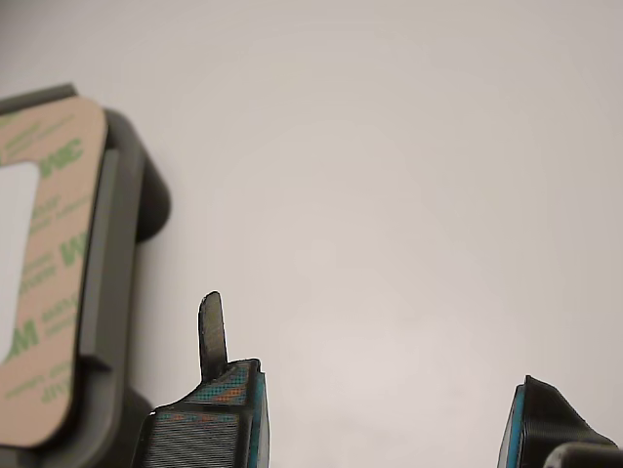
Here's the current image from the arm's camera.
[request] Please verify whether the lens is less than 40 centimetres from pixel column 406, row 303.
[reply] Yes
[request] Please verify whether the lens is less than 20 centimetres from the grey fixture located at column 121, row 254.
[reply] No
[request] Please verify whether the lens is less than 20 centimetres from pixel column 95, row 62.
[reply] No
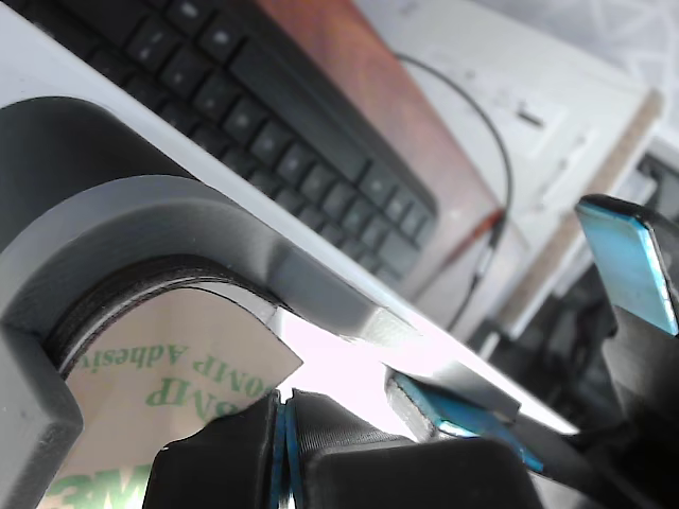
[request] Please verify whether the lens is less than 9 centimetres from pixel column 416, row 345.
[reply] No
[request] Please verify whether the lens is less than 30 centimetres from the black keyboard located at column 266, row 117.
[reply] No
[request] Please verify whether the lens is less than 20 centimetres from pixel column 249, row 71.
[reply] No
